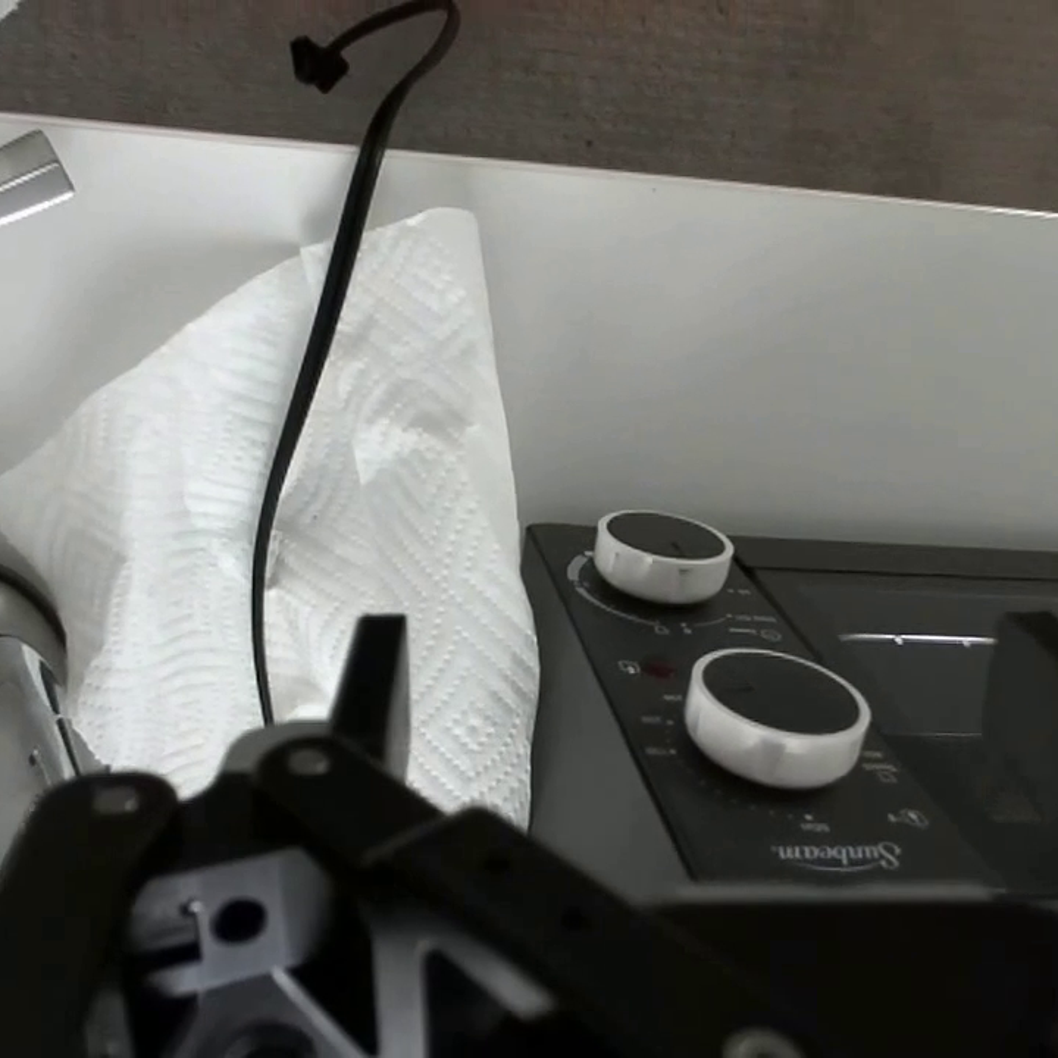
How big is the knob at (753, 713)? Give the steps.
Physical span ~ 4.1 cm
Edges: (686, 695), (862, 742)
Span in the image = sqrt((862 - 686)**2 + (742 - 695)**2) = 182 px
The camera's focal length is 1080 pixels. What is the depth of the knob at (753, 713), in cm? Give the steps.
Depth = focal length * physical span / span in the image = 1080 * 4.1 / 182 = 24.3 cm
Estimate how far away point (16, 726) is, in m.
0.327
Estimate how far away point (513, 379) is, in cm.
38.5
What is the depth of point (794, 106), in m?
1.134
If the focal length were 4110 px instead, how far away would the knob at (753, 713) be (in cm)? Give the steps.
Depth = focal length * physical span / span in the image = 4110 * 4.1 / 182 = 92.6 cm
